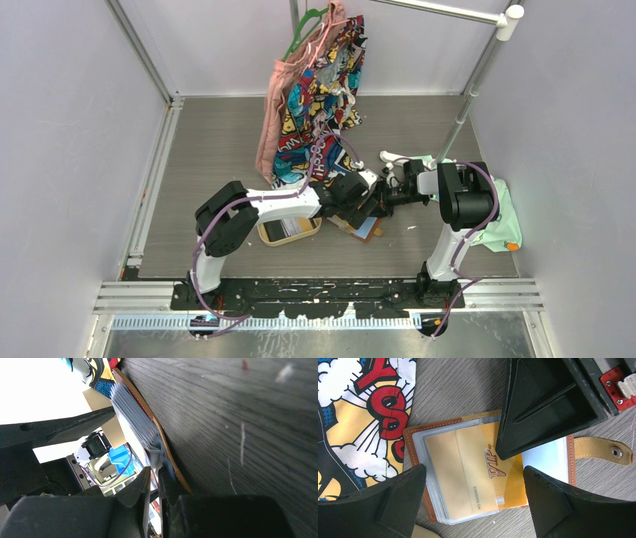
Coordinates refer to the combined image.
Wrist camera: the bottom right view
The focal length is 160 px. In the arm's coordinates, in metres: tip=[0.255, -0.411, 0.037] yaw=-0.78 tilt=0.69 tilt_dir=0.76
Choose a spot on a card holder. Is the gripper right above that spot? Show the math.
Card holder: at (410, 439)
Going straight down, the gripper lands at: (474, 468)
Error right in the picture ≈ -0.059 m
Error up in the picture ≈ 0.028 m
Picture right, in the arm's axes = (cos(yaw), sin(yaw)) = (cos(-0.78), sin(-0.78)) = (0.711, -0.703)
Picture up, in the arm's axes = (-sin(yaw), cos(yaw)) = (0.703, 0.711)
Move = error right × picture right + error up × picture up = -0.059 × (0.711, -0.703) + 0.028 × (0.703, 0.711) = (-0.022, 0.061) m
New position = tip + move = (0.255, -0.411) + (-0.022, 0.061) = (0.233, -0.350) m
Length of the move = √((-0.022)² + 0.061²) = 0.065 m
Lined up (within 0.02 m)? 0.065 ≥ 0.02, so no
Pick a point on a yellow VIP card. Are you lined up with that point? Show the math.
Yellow VIP card: at (505, 485)
Going straight down, the gripper lands at: (474, 468)
Error right in the picture ≈ 0.029 m
Error up in the picture ≈ -0.016 m
Picture right, in the arm's axes = (cos(yaw), sin(yaw)) = (cos(-0.78), sin(-0.78)) = (0.711, -0.703)
Picture up, in the arm's axes = (-sin(yaw), cos(yaw)) = (0.703, 0.711)
Move = error right × picture right + error up × picture up = 0.029 × (0.711, -0.703) + (-0.016) × (0.703, 0.711) = (0.009, -0.032) m
New position = tip + move = (0.255, -0.411) + (0.009, -0.032) = (0.264, -0.443) m
Length of the move = √(0.009² + (-0.032)²) = 0.033 m
Lined up (within 0.02 m)? 0.033 ≥ 0.02, so no
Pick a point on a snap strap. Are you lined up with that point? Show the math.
Snap strap: at (602, 450)
Going straight down, the gripper lands at: (474, 468)
Error right in the picture ≈ 0.120 m
Error up in the picture ≈ 0.016 m
Picture right, in the arm's axes = (cos(yaw), sin(yaw)) = (cos(-0.78), sin(-0.78)) = (0.711, -0.703)
Picture up, in the arm's axes = (-sin(yaw), cos(yaw)) = (0.703, 0.711)
Move = error right × picture right + error up × picture up = 0.120 × (0.711, -0.703) + 0.016 × (0.703, 0.711) = (0.097, -0.073) m
New position = tip + move = (0.255, -0.411) + (0.097, -0.073) = (0.352, -0.484) m
Length of the move = √(0.097² + (-0.073)²) = 0.121 m
Lined up (within 0.02 m)? 0.121 ≥ 0.02, so no
